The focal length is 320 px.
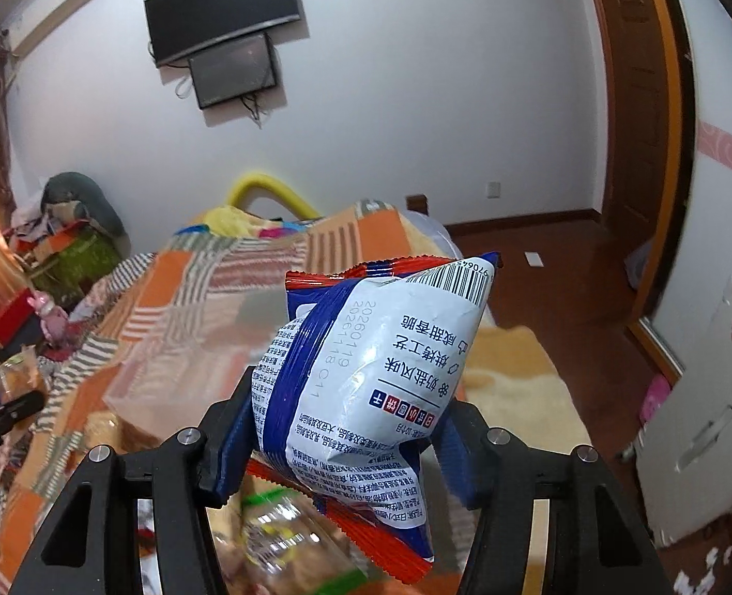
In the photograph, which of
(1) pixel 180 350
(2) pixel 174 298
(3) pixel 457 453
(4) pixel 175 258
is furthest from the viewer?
(4) pixel 175 258

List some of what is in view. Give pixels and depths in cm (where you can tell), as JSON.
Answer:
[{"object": "dark TV", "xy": [226, 8]}, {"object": "smaller screen", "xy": [234, 70], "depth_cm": 108.5}, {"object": "puffy blue-and-white snack bag", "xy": [375, 377], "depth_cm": 7.8}]

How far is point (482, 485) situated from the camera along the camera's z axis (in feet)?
0.206

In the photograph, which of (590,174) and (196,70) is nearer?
(196,70)

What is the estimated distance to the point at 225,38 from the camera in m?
0.981

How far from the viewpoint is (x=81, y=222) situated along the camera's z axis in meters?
1.193

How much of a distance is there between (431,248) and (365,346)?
529mm

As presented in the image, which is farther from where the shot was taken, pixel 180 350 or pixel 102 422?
pixel 180 350

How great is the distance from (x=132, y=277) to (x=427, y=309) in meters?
1.213

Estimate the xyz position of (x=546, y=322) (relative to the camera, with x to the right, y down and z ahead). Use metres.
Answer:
(0.737, 0.099, 1.149)

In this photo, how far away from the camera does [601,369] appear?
0.911 metres

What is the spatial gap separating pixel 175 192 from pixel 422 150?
1.329m

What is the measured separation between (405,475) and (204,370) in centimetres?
35.2

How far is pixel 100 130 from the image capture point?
1.119 m

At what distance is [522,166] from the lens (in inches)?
62.57

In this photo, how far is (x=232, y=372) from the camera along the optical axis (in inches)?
13.43

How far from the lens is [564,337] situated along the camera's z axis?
1.072m

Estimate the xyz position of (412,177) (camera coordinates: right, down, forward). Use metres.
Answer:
(0.249, -0.626, 1.585)
